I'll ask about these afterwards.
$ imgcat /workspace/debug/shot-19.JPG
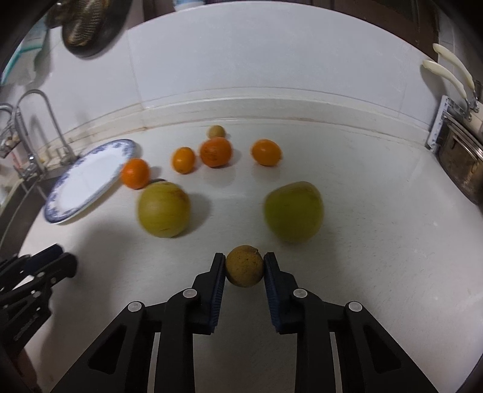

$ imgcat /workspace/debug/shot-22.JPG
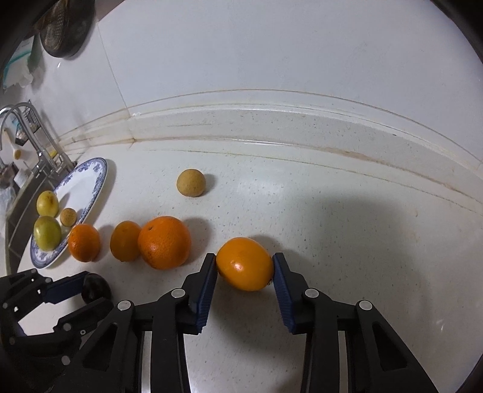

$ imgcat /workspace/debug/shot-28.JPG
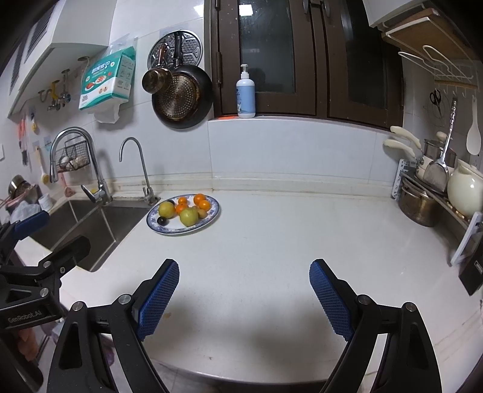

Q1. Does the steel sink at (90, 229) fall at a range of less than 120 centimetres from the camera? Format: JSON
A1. {"answer": true}

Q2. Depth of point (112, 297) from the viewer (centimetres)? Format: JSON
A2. {"answer_cm": 26.3}

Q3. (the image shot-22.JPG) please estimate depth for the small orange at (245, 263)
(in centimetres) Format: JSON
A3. {"answer_cm": 10.1}

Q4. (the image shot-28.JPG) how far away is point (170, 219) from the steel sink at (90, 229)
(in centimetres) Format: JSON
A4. {"answer_cm": 34.8}

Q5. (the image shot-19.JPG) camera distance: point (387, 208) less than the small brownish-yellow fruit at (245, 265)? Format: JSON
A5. {"answer": false}

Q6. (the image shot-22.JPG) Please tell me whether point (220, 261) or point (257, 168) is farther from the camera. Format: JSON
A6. {"answer": "point (257, 168)"}

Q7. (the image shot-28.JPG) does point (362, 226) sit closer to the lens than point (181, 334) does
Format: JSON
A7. {"answer": false}

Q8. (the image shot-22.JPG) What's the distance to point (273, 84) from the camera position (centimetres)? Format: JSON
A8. {"answer_cm": 16.5}

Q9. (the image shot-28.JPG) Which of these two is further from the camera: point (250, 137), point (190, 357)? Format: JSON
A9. {"answer": "point (250, 137)"}

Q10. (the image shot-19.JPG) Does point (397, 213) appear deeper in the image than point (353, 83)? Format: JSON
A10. {"answer": false}

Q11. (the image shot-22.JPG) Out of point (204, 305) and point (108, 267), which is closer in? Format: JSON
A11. {"answer": "point (204, 305)"}

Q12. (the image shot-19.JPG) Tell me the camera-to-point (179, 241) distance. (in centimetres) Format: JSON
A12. {"answer_cm": 15.7}

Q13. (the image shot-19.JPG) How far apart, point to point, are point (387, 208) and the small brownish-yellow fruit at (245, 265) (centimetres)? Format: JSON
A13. {"answer_cm": 18.4}

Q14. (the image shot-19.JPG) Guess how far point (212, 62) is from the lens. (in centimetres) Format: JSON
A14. {"answer_cm": 25.8}

